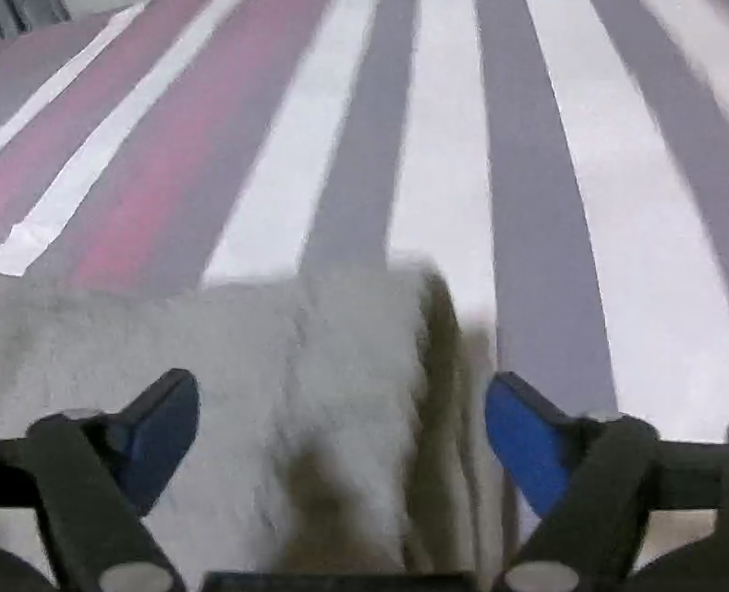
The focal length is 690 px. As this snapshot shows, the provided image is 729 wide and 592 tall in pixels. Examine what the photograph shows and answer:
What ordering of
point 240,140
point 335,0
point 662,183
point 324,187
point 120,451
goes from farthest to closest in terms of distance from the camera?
point 335,0 > point 240,140 > point 324,187 > point 662,183 > point 120,451

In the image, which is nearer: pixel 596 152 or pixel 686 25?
pixel 596 152

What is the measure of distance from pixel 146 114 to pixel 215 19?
0.25m

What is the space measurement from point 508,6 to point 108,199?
0.38m

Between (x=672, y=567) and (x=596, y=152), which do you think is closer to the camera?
(x=672, y=567)

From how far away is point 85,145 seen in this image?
588mm

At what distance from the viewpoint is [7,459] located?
0.08 m

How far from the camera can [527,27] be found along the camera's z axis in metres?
0.52

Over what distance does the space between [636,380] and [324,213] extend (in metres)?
0.21

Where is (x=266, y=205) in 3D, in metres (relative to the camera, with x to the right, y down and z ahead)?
(-0.061, -0.056, 0.423)

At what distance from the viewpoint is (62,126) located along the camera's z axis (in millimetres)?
650

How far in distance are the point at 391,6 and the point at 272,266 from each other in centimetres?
38.6

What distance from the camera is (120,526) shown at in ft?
0.22

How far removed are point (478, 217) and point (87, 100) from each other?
528 mm

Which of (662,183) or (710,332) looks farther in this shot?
(662,183)

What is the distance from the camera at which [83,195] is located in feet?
1.67

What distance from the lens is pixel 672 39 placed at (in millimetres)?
443

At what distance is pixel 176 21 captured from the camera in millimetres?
831

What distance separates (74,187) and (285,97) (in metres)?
0.19

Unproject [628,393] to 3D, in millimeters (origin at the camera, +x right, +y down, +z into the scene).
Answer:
(102, 39, 251)

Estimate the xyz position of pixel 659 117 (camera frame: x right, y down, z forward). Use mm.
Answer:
(176, -102, 372)

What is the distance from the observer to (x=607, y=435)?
91mm

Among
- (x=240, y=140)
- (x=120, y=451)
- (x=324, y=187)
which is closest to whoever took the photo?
(x=120, y=451)
